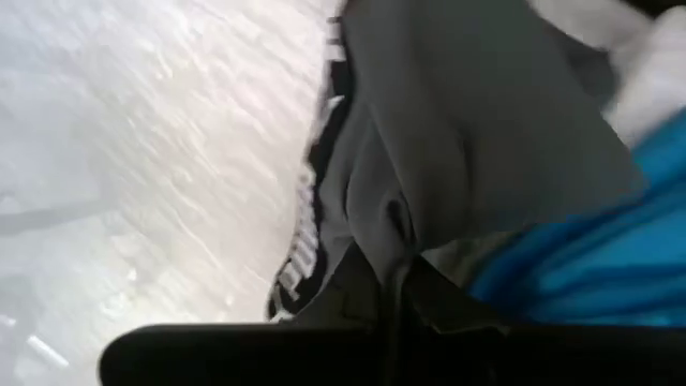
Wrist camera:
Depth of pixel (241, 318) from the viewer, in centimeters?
Approximately 25.8 cm.
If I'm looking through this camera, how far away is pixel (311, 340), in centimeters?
I'd say 3.5 cm.
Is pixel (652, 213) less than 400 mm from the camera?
Yes.
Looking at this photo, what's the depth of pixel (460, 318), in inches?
The camera is 2.3 in from pixel (460, 318).
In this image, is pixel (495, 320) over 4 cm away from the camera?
Yes.
